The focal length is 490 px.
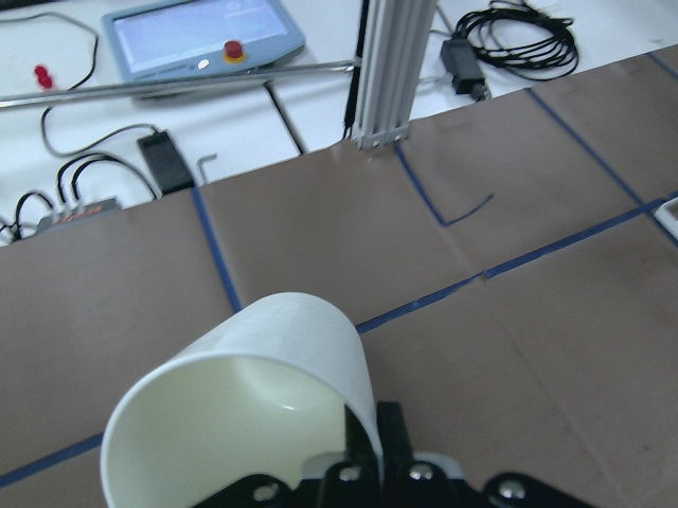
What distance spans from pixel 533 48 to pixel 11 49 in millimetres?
892

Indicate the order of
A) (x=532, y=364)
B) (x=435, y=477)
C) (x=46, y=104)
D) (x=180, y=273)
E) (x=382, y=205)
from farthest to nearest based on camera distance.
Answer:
(x=46, y=104) > (x=382, y=205) > (x=180, y=273) > (x=532, y=364) > (x=435, y=477)

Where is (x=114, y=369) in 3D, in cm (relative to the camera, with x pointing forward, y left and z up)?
(44.9, 20.7, -10.4)

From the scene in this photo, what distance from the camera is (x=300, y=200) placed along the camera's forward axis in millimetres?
571

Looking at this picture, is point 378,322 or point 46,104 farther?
point 46,104

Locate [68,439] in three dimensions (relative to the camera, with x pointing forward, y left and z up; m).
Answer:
(0.414, 0.231, -0.156)

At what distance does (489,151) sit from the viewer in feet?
2.083

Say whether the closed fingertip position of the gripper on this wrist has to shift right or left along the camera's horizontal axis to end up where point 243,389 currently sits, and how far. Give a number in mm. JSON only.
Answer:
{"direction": "left", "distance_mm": 55}

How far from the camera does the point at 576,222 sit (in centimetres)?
57.9

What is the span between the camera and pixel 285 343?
0.147 metres

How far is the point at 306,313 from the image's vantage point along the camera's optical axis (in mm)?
185

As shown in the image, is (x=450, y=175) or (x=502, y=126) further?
(x=502, y=126)

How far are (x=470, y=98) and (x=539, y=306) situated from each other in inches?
16.90

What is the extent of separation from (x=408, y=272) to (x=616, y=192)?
0.298 metres

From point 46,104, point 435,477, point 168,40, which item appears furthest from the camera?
point 168,40

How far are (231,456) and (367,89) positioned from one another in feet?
1.458

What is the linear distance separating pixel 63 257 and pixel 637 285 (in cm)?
61.3

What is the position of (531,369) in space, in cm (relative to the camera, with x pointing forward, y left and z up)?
(47.2, -18.2, -11.0)

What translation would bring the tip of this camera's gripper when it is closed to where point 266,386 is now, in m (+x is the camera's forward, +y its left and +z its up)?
(0.053, 0.045, 0.001)

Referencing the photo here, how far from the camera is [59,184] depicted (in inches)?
25.31

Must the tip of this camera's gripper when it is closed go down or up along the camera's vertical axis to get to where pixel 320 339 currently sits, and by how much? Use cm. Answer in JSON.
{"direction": "up", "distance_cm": 3.0}

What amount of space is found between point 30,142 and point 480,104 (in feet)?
2.109

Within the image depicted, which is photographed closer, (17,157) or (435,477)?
(435,477)

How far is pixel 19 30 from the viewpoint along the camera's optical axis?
2.758ft

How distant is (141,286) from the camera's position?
0.498m

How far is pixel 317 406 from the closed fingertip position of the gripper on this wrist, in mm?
57

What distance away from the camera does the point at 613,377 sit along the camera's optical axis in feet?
1.554
